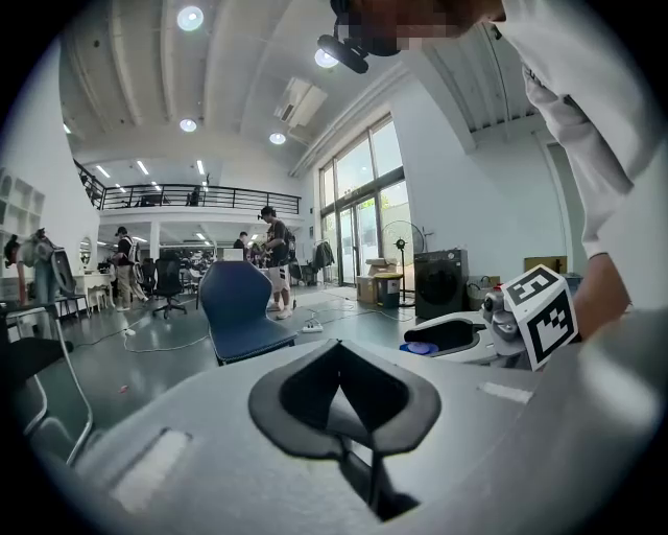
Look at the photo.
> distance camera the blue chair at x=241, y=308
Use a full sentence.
In this image, the depth of the blue chair at x=241, y=308 is roughly 0.85 m.
